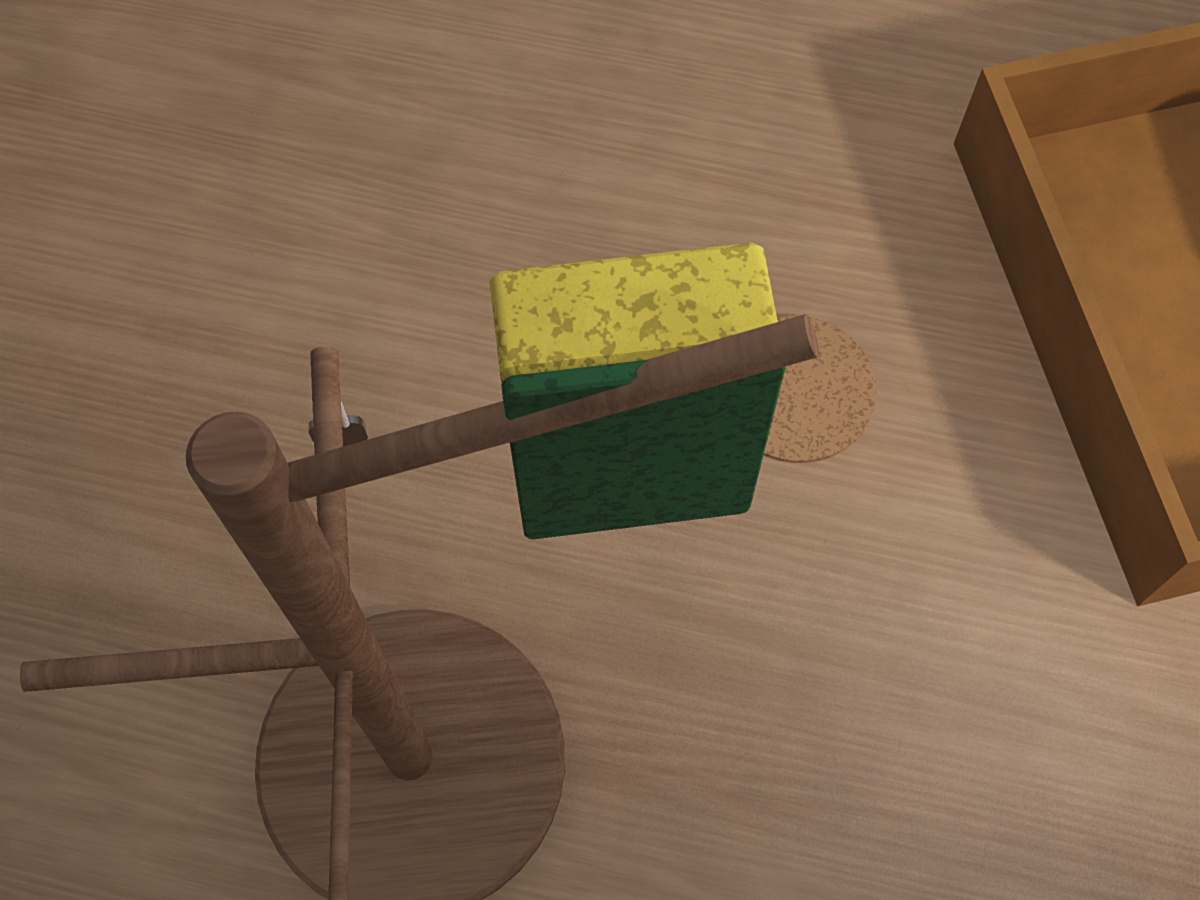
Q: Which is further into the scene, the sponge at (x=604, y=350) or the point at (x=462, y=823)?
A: the point at (x=462, y=823)
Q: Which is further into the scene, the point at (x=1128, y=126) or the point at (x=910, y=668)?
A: the point at (x=1128, y=126)
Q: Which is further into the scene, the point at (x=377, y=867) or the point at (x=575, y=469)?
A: the point at (x=377, y=867)
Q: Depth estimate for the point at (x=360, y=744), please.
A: 30.3 in
